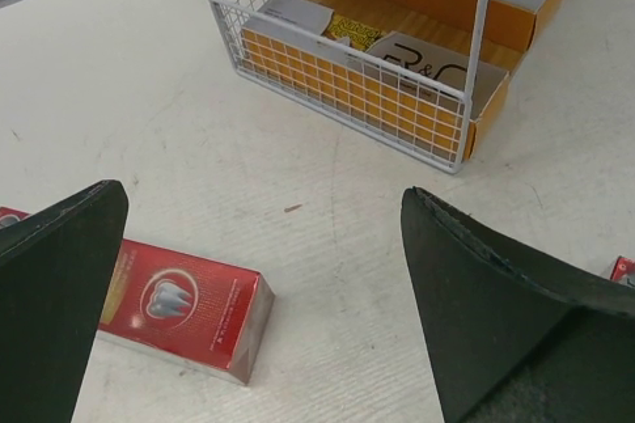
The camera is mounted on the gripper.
am i left of the red carton at (x=195, y=312)
Write 1 for yes and 0 for no. 0
Please estimate how far the red carton at (x=195, y=312) lies ahead of the gripper tips along its pointing axis. A rough figure will do. 23 millimeters.
